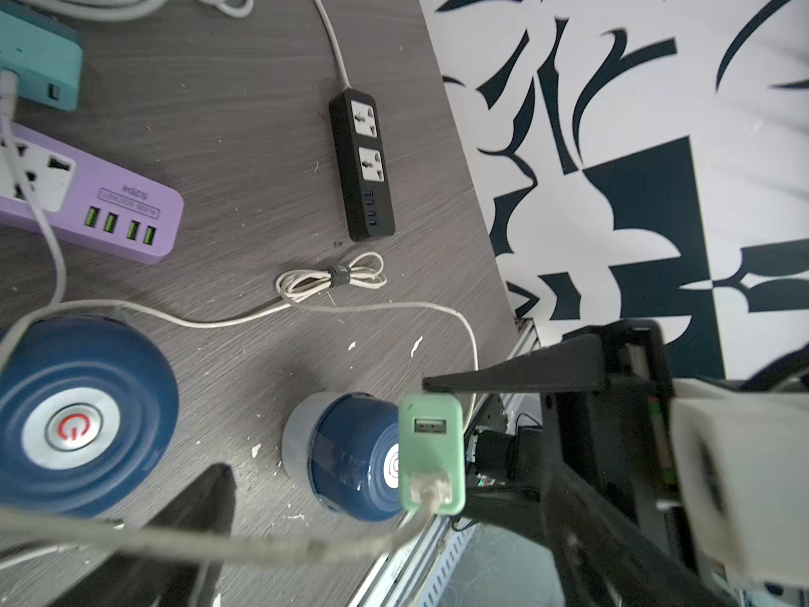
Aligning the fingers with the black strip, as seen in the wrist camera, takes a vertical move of 4 cm up.
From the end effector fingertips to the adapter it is 4 cm.
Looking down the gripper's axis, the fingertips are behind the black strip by 34 cm.
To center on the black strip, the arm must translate left.
